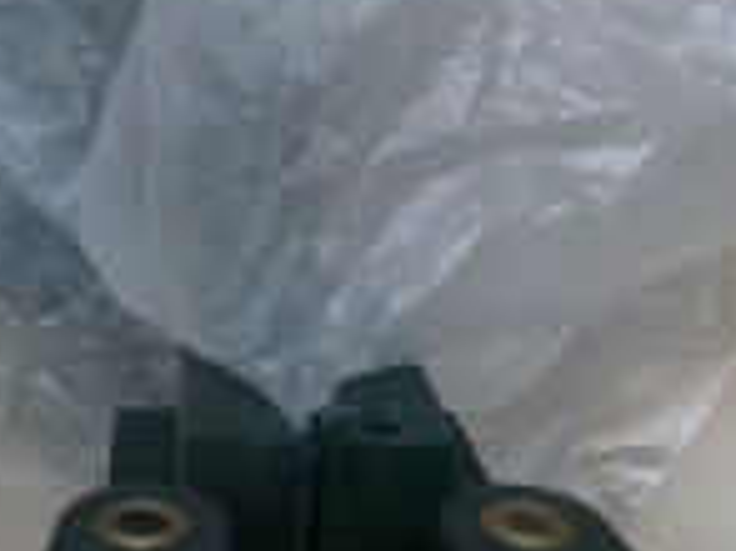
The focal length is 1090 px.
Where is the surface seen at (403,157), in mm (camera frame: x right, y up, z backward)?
(3, 11, -106)

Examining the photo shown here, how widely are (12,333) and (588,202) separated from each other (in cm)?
7.2

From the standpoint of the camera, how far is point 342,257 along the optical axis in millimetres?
99

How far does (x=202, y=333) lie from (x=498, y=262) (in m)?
0.033

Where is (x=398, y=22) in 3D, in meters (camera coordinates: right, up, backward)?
(0.003, 0.025, -0.109)

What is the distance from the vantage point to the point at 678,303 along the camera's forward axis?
170mm

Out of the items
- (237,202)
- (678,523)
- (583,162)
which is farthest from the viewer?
(678,523)

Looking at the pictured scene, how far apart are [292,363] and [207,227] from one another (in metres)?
0.015

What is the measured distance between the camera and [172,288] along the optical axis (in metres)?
0.097

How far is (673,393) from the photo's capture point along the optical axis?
0.545 feet

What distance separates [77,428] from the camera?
132mm

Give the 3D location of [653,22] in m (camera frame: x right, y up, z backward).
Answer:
(0.030, 0.027, -0.123)

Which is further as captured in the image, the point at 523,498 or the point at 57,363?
the point at 57,363

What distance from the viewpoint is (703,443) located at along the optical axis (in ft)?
0.539

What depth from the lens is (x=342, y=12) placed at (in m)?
0.106

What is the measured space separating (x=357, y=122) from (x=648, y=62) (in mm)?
37

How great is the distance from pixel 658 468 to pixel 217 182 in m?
0.090

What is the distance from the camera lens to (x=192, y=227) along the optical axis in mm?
97

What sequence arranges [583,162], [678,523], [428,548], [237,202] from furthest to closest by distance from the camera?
[678,523] → [583,162] → [237,202] → [428,548]

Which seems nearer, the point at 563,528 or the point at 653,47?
the point at 563,528

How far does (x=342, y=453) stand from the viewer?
0.076 m

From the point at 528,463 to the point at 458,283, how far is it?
0.153ft

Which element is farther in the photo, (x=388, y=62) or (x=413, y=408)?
(x=388, y=62)
